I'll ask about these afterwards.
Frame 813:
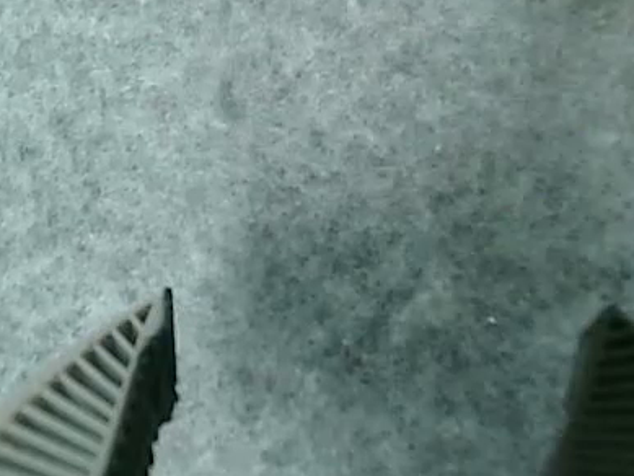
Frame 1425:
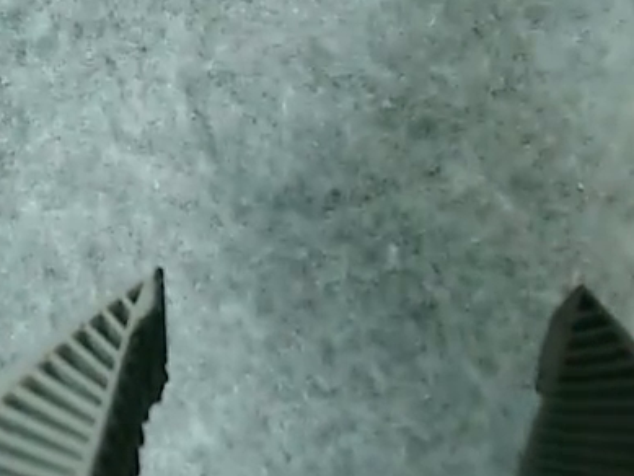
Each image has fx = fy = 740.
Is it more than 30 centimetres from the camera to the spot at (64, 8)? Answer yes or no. No
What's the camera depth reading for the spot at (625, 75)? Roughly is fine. About 17 centimetres
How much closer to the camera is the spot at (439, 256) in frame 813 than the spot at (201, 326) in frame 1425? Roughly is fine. 3 centimetres
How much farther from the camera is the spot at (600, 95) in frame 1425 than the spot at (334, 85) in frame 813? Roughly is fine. 3 centimetres
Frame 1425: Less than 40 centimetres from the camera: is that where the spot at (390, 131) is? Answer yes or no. Yes
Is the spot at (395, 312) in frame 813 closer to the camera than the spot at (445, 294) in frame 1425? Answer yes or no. Yes
